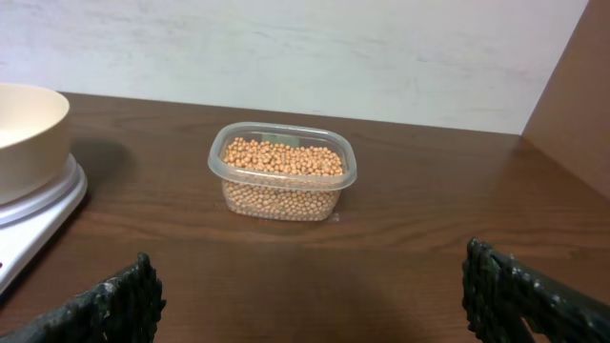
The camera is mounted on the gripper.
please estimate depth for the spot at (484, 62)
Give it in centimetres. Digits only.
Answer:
57.2
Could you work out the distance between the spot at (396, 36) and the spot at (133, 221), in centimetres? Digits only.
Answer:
49.6
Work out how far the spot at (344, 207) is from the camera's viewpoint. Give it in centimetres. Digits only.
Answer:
38.8
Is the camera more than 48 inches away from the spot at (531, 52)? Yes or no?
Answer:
No
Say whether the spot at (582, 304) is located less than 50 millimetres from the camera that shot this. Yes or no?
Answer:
No
